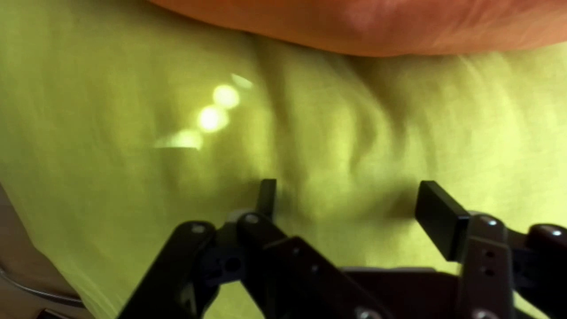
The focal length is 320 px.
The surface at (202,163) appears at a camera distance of 16.8 cm.
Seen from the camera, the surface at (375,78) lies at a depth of 18.2 cm.
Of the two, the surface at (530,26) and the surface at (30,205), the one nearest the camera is the surface at (530,26).
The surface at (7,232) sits 35.8 cm from the camera.
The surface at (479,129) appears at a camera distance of 16.8 cm.
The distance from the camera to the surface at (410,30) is 11.7 cm.
